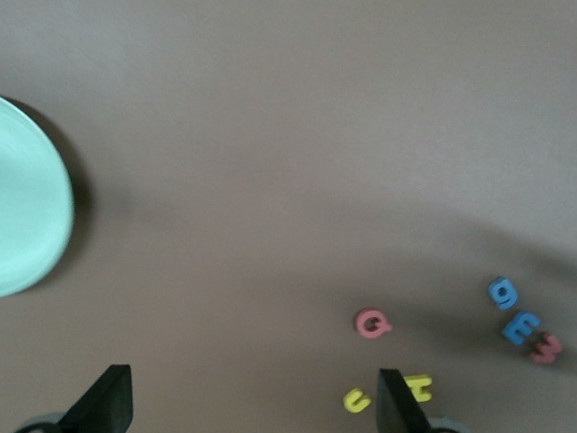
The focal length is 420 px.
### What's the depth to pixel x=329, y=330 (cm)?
It's 45.4 centimeters away.

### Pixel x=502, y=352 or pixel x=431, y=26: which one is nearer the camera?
Pixel x=431, y=26 is in front.

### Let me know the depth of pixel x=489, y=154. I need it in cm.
Roughly 42.8 centimeters.

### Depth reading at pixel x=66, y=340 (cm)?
Maybe 43.5 centimeters.

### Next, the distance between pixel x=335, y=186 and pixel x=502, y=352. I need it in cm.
My estimate is 27.9 centimeters.

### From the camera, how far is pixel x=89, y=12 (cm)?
About 37.6 centimeters from the camera.

